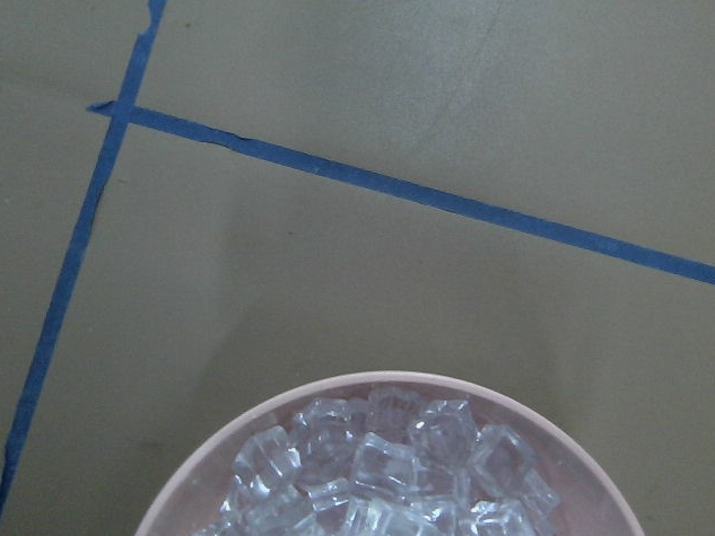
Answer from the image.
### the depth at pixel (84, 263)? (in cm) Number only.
28.9

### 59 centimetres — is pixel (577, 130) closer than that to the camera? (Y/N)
Y

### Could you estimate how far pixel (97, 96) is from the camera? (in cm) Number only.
29.4

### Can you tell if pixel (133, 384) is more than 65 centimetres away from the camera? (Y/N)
N

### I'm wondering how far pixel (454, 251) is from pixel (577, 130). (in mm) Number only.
100

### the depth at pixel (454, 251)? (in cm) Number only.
29.4

